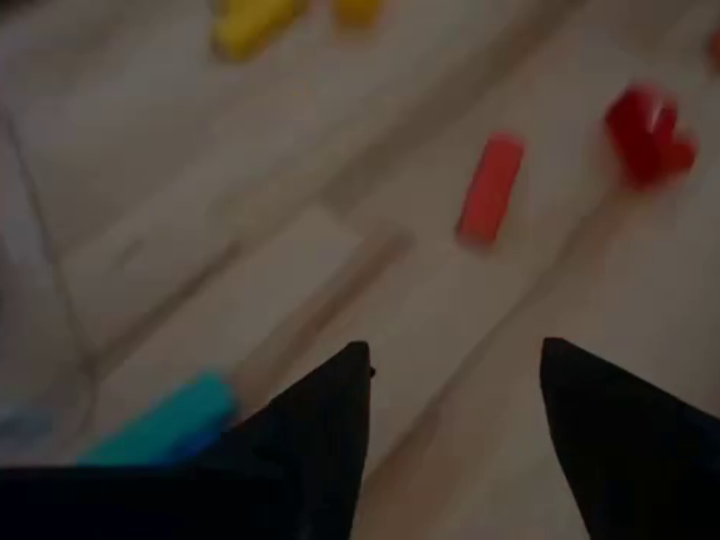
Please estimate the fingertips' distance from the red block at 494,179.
My estimate: 21.7 cm.

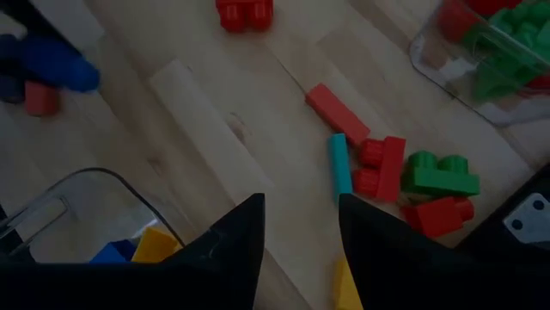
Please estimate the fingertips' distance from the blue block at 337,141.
My estimate: 18.4 cm.

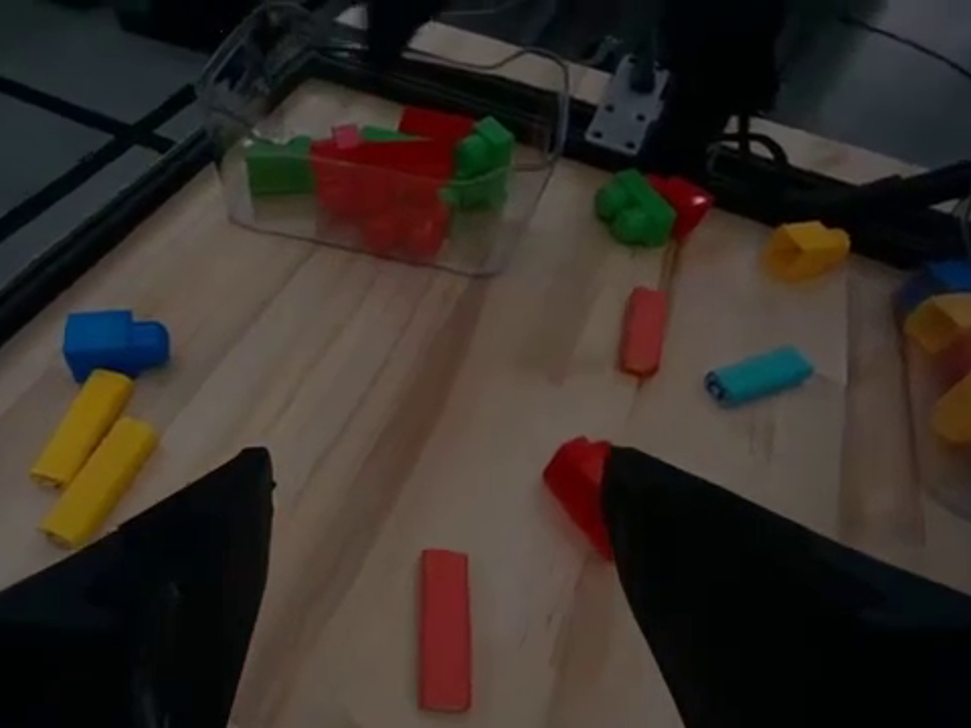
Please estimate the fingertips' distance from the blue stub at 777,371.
My estimate: 42.6 cm.

